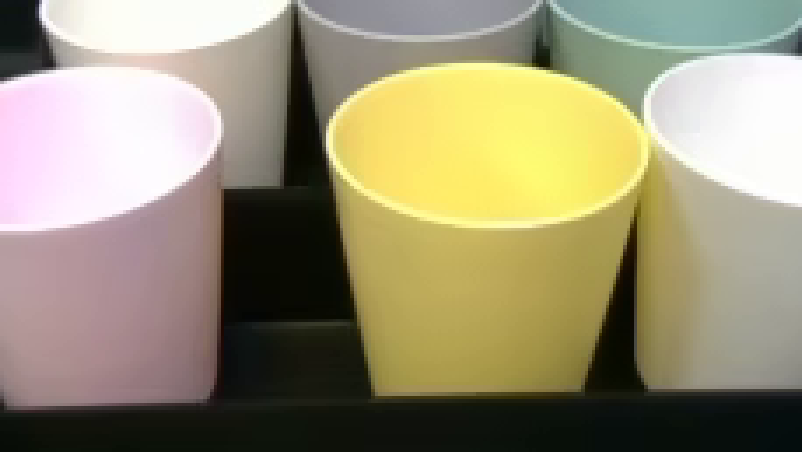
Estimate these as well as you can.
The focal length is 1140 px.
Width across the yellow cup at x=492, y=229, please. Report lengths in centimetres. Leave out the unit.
6.6
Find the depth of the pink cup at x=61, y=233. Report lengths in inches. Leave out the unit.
9.6
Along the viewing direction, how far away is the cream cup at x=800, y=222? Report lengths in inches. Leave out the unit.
9.7
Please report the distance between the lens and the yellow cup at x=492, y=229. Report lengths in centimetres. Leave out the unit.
24.0
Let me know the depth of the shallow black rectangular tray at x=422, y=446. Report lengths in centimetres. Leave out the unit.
27.4
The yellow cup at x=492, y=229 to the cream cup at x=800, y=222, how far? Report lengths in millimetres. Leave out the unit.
68
